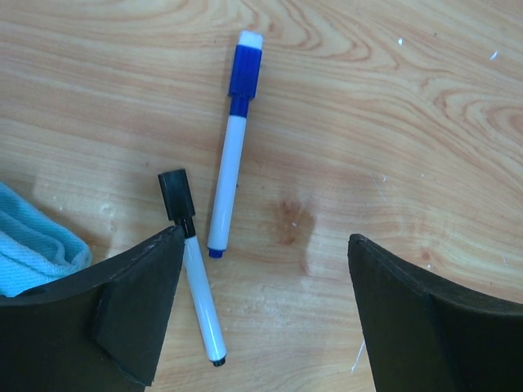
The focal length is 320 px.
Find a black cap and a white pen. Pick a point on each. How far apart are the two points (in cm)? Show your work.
Black cap: at (176, 198), depth ≈ 15.1 cm
White pen: at (248, 55), depth ≈ 15.1 cm
Gap across the image ≈ 7.6 cm
Depth gap = 15.1 − 15.1 = 0.0 cm
Straight-line distance = √(gap across the image² + depth gap²) = √(7.6² + 0.0²) = 7.6 cm
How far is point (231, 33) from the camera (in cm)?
16.0
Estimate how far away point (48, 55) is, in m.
0.14
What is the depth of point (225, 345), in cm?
16.9
